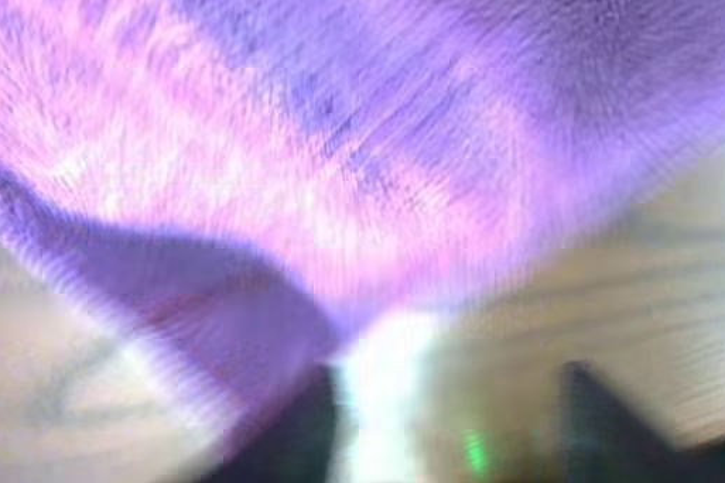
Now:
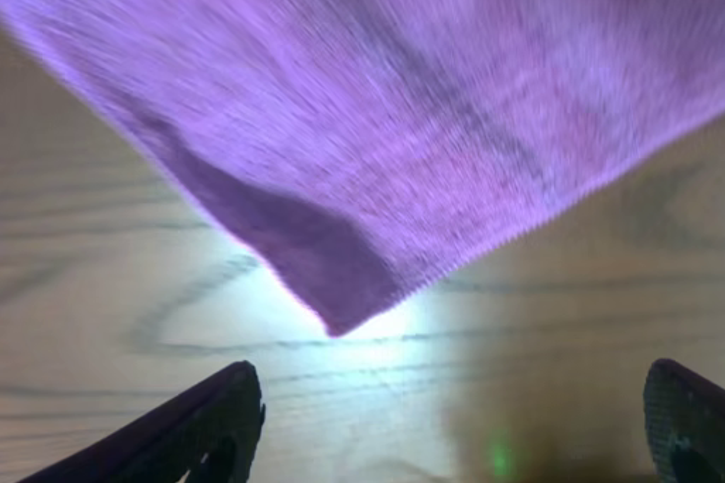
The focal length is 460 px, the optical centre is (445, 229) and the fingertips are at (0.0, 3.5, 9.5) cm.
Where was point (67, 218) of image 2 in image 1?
out of view
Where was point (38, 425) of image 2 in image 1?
out of view
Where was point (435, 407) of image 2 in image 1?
[401, 429]
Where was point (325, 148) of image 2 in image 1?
[226, 179]
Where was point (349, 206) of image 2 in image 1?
[271, 241]
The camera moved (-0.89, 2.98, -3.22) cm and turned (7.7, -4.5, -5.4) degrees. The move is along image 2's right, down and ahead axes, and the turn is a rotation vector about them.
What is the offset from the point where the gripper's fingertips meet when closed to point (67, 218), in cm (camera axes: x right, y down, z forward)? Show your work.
In image 1: out of view, so can't triangulate
Estimated depth ≈ 18.7 cm
Right of the camera ≈ -15.6 cm
Down from the camera ≈ -0.5 cm
From the fingertips = (right, down, depth) − fingertips = (-15.6, -0.5, 18.7) − (0.0, 3.5, 9.5) = (-15.6, -4.0, 9.2) cm
Between the fingers? no
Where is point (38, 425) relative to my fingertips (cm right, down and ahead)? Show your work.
In image 1: out of view, so can't triangulate
Estimated depth ≈ 23.0 cm
Right of the camera ≈ -20.6 cm
Down from the camera ≈ 9.9 cm
From the fingertips = (right, down, depth) − fingertips = (-20.6, 9.9, 23.0) − (0.0, 3.5, 9.5) = (-20.6, 6.4, 13.5) cm
Between the fingers? no
